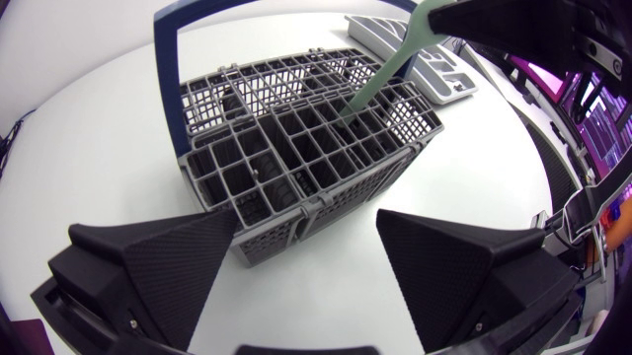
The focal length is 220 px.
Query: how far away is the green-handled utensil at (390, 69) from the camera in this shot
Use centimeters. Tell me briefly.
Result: From the viewpoint of this photo, the green-handled utensil at (390, 69) is 13.7 centimetres away.
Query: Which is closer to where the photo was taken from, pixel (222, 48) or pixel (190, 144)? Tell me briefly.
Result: In the depth comparison of pixel (222, 48) and pixel (190, 144), the closer one is pixel (190, 144).
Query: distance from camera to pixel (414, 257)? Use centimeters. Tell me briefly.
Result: Pixel (414, 257) has a depth from the camera of 7.6 centimetres.
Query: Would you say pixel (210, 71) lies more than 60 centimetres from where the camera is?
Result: no
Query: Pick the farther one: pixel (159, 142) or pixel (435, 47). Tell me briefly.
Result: Between pixel (435, 47) and pixel (159, 142), the one that lies farther from the camera is pixel (435, 47).
